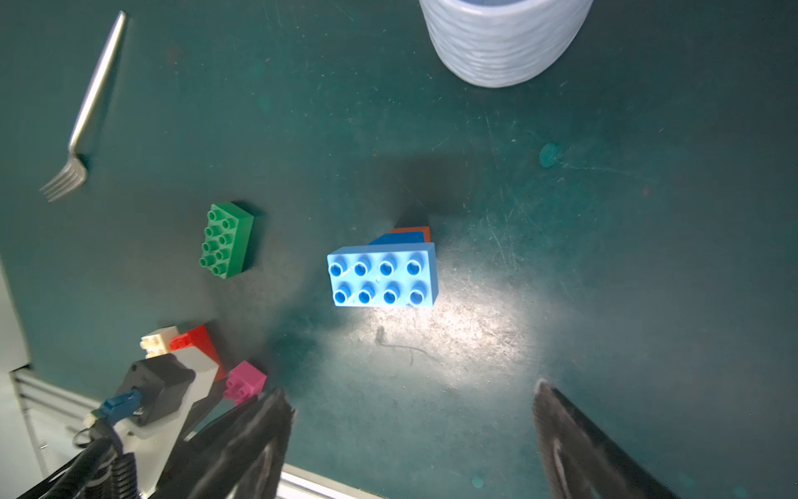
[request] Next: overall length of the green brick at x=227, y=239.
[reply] Probably 7.3 centimeters.
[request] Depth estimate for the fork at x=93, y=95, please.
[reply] About 31.4 centimeters from the camera.
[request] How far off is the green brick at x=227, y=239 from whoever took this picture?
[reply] About 27.4 centimeters.
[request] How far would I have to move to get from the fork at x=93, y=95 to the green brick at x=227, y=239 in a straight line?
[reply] Estimated: 23.6 centimeters.
